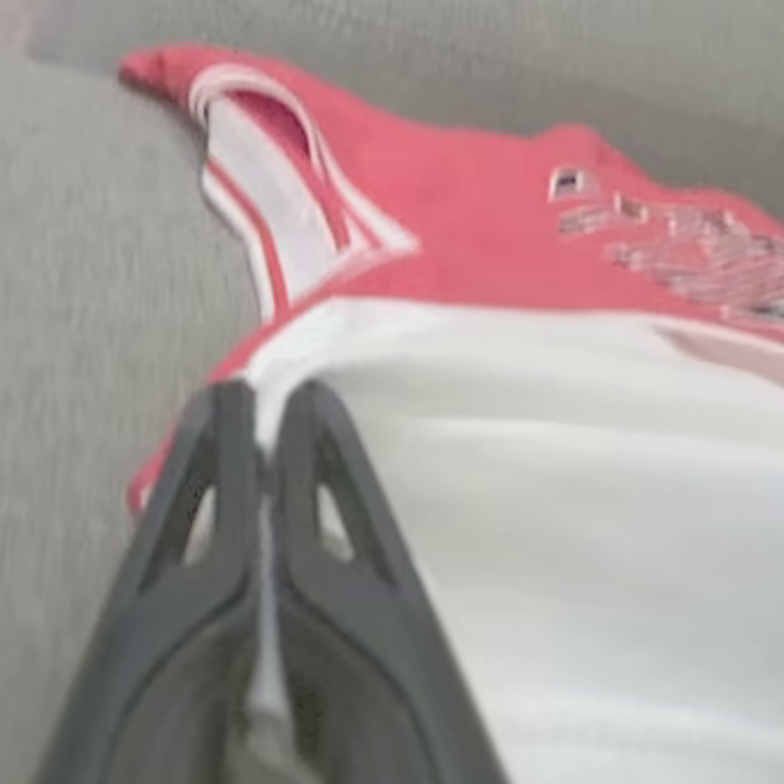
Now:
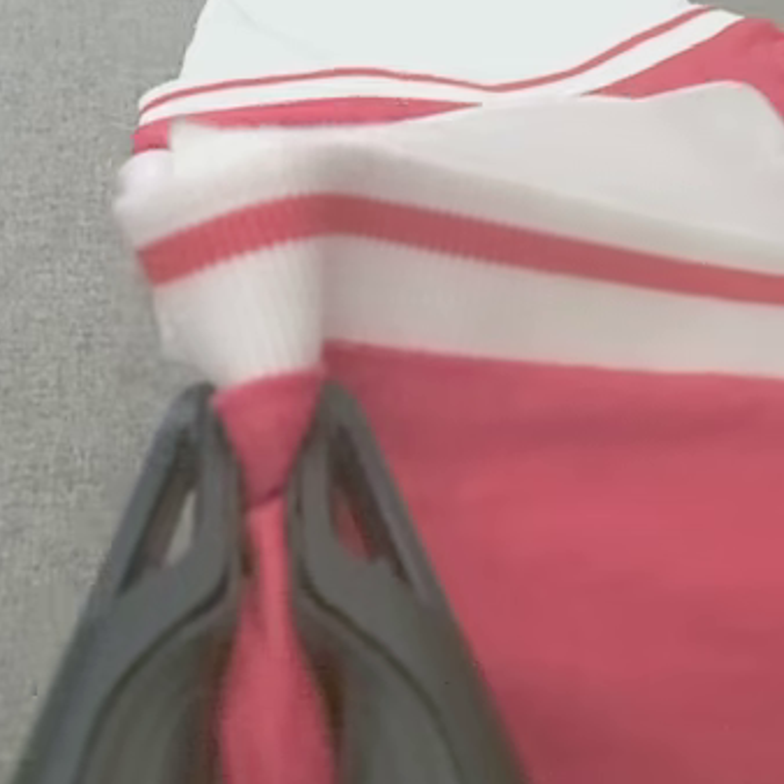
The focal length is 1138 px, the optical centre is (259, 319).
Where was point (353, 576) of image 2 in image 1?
on the gripper
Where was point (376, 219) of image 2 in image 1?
moved
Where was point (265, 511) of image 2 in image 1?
moved
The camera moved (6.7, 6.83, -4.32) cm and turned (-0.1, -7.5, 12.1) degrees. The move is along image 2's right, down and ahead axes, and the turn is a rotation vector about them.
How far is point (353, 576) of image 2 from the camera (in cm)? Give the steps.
Match in image 1: it moves with the camera, so can't triangulate
Estimated depth ≈ 8.1 cm
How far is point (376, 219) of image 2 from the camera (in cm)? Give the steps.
Match in image 1: it moved, so can't triangulate
Estimated depth ≈ 11.4 cm
